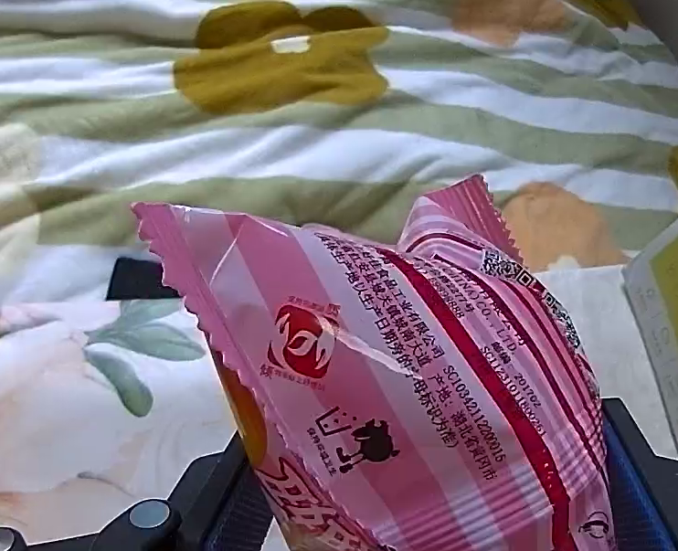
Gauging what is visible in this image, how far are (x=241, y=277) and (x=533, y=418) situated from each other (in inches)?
2.07

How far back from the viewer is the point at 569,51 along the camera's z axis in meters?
0.899

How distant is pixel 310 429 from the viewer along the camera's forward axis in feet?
0.277

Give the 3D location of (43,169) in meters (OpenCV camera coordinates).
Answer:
(-0.324, -0.109, 0.541)

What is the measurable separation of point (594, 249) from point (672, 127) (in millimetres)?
400

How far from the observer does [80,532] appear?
0.785 feet

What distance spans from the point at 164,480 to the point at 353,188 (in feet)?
1.395

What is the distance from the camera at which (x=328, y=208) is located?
612mm

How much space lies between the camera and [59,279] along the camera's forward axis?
504mm

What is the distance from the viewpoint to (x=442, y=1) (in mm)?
824

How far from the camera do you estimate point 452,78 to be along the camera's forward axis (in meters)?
0.773

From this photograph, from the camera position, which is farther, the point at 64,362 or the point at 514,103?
the point at 514,103

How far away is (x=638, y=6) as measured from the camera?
1.217m

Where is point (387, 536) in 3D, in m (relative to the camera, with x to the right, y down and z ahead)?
(0.006, 0.041, 0.082)

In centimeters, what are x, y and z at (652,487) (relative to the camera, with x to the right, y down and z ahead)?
(5.1, 3.7, 7.9)

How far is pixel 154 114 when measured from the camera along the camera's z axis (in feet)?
2.000

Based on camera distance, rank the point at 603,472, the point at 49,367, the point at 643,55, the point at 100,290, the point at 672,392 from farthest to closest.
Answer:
the point at 643,55 → the point at 100,290 → the point at 672,392 → the point at 49,367 → the point at 603,472

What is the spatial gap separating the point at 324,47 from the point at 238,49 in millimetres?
115

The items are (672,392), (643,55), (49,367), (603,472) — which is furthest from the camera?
(643,55)

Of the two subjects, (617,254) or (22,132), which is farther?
(617,254)

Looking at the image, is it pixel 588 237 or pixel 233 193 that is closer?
pixel 233 193

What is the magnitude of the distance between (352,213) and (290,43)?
0.263 m

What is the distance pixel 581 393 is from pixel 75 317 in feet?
0.943
